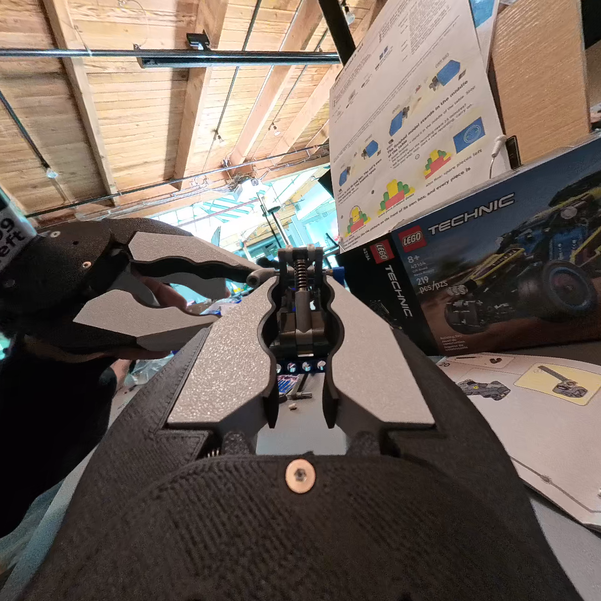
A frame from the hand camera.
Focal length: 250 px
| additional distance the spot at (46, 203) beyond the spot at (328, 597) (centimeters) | 406.8 |
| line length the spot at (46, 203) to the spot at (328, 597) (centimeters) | 602.4 |
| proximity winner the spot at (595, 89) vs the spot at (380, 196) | spot at (380, 196) |
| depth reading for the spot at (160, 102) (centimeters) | 332.3 |
